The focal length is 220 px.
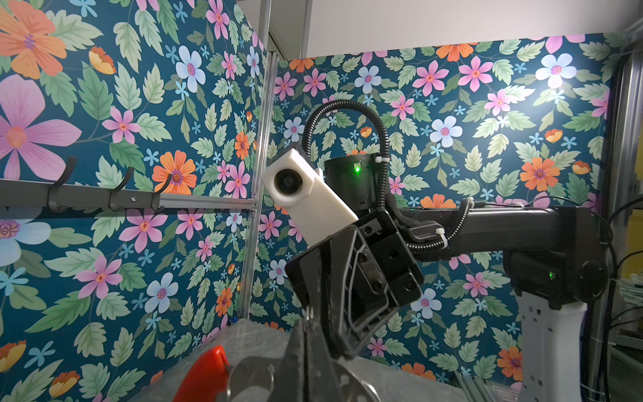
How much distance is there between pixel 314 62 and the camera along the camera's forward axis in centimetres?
83.3

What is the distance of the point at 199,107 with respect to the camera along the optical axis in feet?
1.887

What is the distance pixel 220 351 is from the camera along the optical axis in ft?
0.488

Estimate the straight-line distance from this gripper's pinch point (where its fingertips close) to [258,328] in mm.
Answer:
762

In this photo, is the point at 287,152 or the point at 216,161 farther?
the point at 216,161

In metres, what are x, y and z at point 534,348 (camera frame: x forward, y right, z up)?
(0.353, 0.357, -0.213)

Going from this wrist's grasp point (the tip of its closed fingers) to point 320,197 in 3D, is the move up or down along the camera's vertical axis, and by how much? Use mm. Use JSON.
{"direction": "up", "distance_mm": 55}

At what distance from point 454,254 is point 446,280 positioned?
1.724ft

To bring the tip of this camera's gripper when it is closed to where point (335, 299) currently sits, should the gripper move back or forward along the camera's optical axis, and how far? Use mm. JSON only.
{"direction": "forward", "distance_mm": 32}

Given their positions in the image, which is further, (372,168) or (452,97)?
(452,97)

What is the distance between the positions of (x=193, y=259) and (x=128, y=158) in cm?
29.7

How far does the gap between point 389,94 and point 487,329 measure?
738mm

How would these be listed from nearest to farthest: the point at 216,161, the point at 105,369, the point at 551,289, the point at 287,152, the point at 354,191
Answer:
the point at 287,152, the point at 354,191, the point at 551,289, the point at 105,369, the point at 216,161

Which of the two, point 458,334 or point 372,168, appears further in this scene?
point 458,334

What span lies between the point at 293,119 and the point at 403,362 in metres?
0.869

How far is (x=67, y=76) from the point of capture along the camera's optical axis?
338 mm

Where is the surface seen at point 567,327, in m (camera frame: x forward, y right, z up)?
(0.324, 0.375, -0.166)

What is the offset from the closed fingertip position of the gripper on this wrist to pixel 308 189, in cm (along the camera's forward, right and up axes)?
(8.7, 0.1, 6.2)

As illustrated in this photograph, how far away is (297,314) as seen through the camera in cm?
82.6

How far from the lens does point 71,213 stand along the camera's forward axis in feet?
1.202

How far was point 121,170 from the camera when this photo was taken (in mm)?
426

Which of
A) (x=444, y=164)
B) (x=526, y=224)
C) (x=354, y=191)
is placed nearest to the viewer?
(x=354, y=191)

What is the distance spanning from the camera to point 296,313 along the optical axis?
2.712 ft

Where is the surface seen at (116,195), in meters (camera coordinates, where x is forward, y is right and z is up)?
(0.385, -0.328, 0.014)

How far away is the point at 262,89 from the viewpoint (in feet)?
2.805

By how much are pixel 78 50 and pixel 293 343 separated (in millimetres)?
513

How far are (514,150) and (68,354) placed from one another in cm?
110.3
